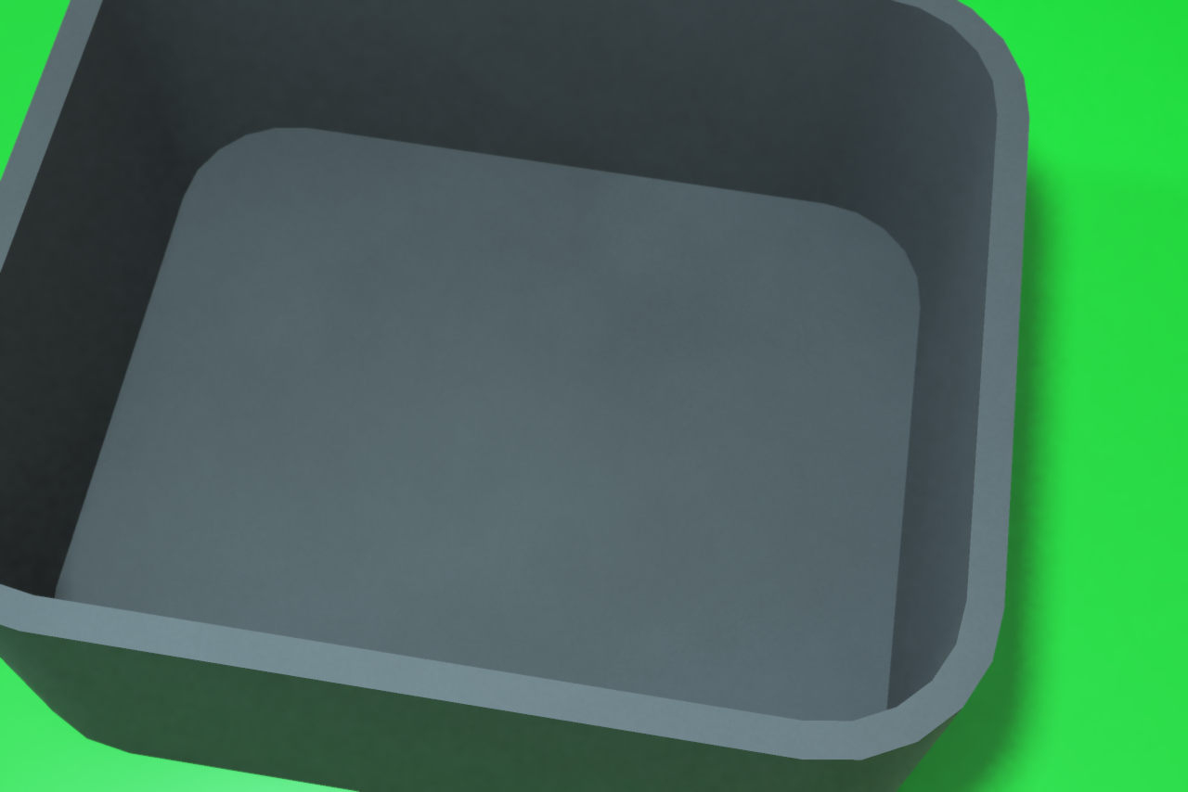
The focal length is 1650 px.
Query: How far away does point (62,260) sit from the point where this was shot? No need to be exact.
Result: About 0.31 m.
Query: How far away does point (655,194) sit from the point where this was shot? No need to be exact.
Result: About 0.38 m.
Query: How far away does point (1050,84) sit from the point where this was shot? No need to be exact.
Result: About 0.40 m.
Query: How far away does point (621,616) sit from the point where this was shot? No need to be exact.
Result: About 0.34 m.
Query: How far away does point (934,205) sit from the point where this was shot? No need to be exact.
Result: About 0.35 m.
